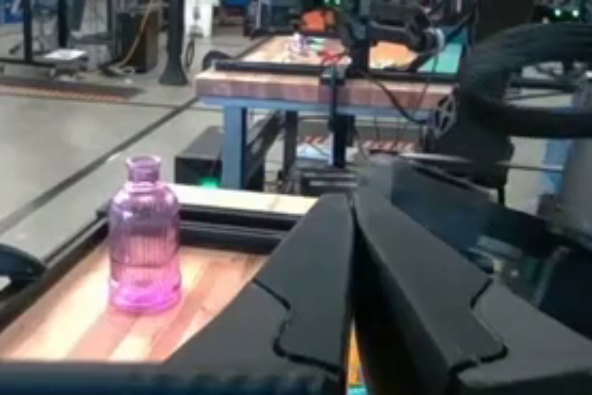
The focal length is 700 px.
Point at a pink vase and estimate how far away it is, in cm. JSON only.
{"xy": [144, 208], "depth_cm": 59.2}
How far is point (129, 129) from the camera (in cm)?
450.7
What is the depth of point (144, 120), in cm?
476.7
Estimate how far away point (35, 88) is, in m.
5.51
